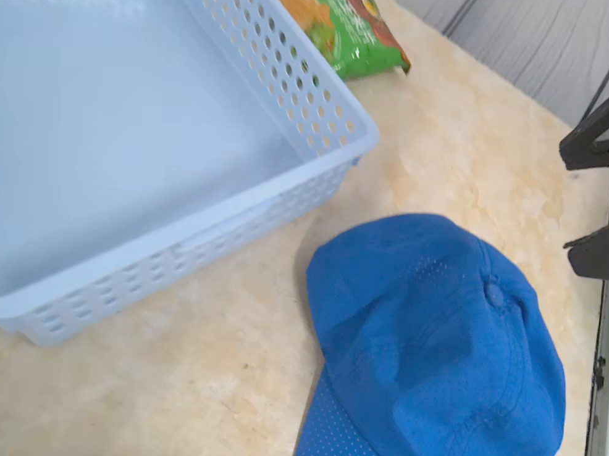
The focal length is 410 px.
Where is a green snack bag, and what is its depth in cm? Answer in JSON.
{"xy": [329, 5], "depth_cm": 39.2}
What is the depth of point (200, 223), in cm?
21.9
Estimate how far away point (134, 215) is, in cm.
28.6
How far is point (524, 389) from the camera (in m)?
0.238
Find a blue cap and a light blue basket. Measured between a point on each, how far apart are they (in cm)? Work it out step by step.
Blue cap: pixel (436, 414), depth: about 24.3 cm
Light blue basket: pixel (99, 111), depth: about 30.6 cm
Offset across the image: about 30.4 cm
Depth offset = 30.6 - 24.3 = 6.3 cm
Total distance = sqrt(offset across the image^2 + depth offset^2) = sqrt(30.4^2 + 6.3^2) = 31.0 cm
